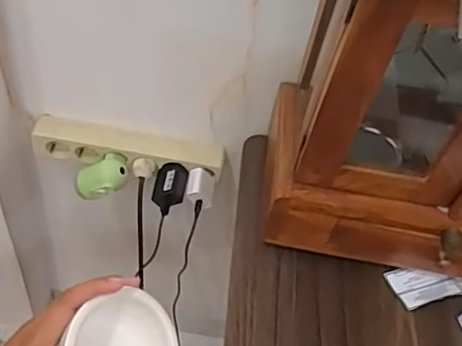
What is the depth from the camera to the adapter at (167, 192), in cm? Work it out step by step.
Edges: (175, 162), (163, 216)
Real span parallel to the image plane: about 8.0 cm
Span in pixels = sqrt((175 - 163)^2 + (216 - 162)^2) = 55 px
Focal length: about 530 px
Depth = focal length * real span / span in pixels = 530 * 8.0 / 55 = 77.1 cm
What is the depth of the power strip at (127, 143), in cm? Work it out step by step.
Edges: (31, 133), (222, 165)
Real span parallel to the image plane: about 29.7 cm
Span in pixels = sqrt((222 - 31)^2 + (165 - 133)^2) = 194 px
Depth = focal length * real span / span in pixels = 530 * 29.7 / 194 = 81.1 cm
